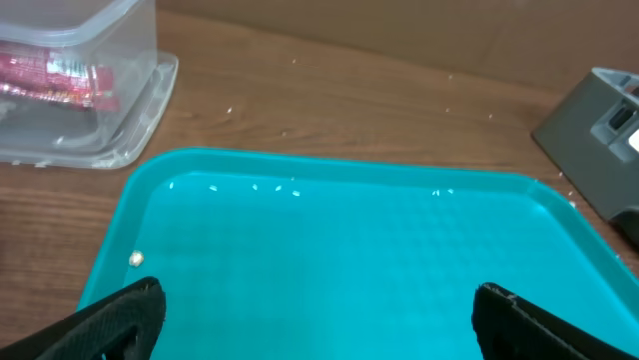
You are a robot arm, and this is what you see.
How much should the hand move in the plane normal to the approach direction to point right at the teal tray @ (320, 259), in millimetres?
1 millimetre to the right, 84 millimetres down
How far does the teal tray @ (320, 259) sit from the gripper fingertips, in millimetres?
Approximately 145 millimetres
